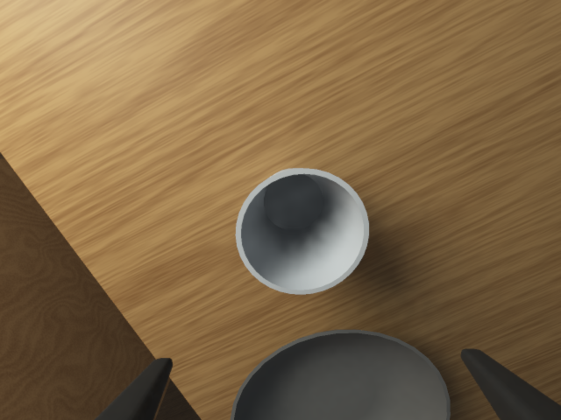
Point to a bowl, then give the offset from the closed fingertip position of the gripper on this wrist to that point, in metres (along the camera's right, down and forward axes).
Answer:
[344, 381], offset (0.046, 0.105, 0.183)

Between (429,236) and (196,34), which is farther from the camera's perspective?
(429,236)

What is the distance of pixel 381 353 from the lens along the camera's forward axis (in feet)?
0.947

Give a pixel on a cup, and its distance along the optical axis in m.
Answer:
(301, 231), 0.257 m

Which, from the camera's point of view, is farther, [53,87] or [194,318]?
[194,318]

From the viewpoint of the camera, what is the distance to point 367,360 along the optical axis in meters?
0.297

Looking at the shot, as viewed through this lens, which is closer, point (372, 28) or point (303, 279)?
point (303, 279)

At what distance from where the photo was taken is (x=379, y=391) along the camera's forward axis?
307mm

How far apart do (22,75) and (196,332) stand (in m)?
0.238

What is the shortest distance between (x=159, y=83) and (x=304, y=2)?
116 mm

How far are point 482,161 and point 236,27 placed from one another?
211 millimetres

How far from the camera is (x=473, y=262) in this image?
0.912 feet

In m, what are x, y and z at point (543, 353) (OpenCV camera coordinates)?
(0.249, 0.136, 0.306)

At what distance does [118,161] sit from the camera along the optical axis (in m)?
0.246

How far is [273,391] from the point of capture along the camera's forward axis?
0.300m

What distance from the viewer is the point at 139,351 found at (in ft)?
2.531

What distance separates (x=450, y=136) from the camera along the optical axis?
249 millimetres

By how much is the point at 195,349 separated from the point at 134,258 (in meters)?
0.100

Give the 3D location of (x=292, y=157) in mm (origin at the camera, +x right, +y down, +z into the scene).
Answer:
(9, -41, 249)
